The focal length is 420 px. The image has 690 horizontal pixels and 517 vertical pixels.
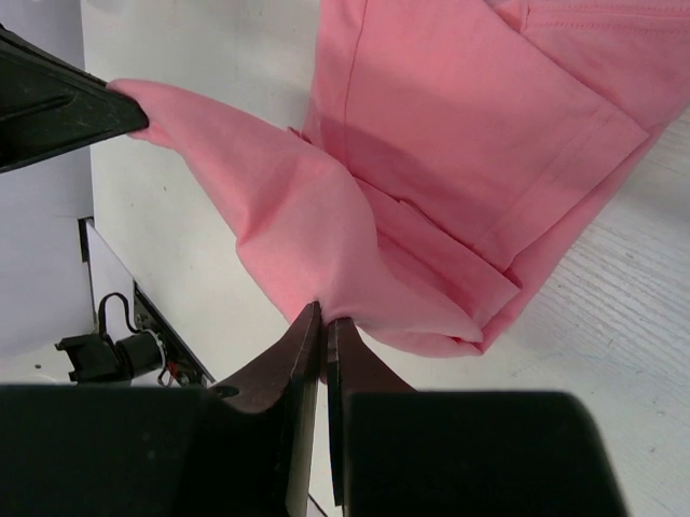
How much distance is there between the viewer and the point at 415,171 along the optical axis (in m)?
0.267

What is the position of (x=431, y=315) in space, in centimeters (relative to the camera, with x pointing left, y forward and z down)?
(-3.5, 17.0, 2.0)

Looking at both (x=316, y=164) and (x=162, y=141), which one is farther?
(x=162, y=141)

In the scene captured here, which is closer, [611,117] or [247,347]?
[611,117]

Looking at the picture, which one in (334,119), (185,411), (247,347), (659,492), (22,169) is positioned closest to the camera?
(185,411)

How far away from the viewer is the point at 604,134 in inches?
7.88

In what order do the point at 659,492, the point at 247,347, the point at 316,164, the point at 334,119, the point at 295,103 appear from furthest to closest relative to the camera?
the point at 247,347, the point at 295,103, the point at 334,119, the point at 659,492, the point at 316,164

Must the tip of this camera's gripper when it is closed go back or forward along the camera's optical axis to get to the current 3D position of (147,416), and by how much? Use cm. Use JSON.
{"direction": "back", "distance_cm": 11.7}

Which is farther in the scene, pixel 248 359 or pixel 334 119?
pixel 248 359

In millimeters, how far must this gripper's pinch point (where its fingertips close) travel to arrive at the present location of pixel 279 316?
285

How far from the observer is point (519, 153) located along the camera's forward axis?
8.83 inches

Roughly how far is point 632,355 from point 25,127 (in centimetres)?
33.7

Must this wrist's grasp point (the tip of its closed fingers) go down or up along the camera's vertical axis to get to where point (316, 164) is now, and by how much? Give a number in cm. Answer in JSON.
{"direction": "up", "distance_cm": 6.3}

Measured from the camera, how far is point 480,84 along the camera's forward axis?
232 millimetres

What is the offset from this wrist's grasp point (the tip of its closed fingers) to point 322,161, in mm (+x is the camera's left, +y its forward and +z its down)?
(4, 48, -65)

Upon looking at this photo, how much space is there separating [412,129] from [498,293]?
0.371 ft

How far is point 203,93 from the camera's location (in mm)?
423

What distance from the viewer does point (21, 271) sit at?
2.517 ft

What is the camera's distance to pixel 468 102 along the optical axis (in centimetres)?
23.8

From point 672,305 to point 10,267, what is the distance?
938mm

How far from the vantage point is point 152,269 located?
62.8 centimetres

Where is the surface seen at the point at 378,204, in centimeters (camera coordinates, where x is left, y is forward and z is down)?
(-2.2, 28.3, -4.1)

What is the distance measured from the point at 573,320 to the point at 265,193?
17.9 cm

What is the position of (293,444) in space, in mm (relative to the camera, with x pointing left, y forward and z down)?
(6, 50, 21)

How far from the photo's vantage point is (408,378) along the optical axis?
32.8 cm

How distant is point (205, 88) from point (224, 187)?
0.278 meters

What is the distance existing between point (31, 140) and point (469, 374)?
295 mm
